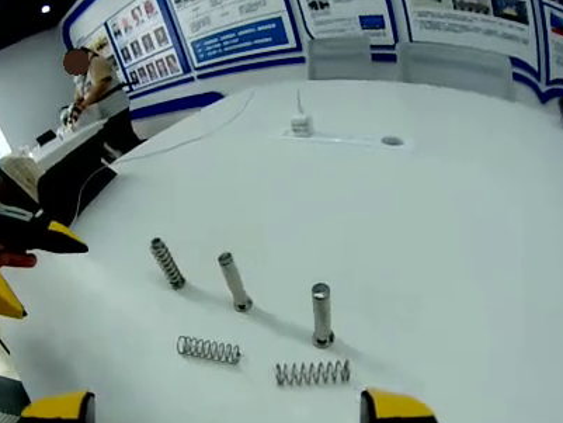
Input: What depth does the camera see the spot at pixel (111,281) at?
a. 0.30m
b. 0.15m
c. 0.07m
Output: a
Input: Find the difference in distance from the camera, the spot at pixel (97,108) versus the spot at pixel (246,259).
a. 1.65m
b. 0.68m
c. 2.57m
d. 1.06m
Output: a
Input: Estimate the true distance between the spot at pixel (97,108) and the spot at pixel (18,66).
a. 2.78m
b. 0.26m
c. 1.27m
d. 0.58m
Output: a
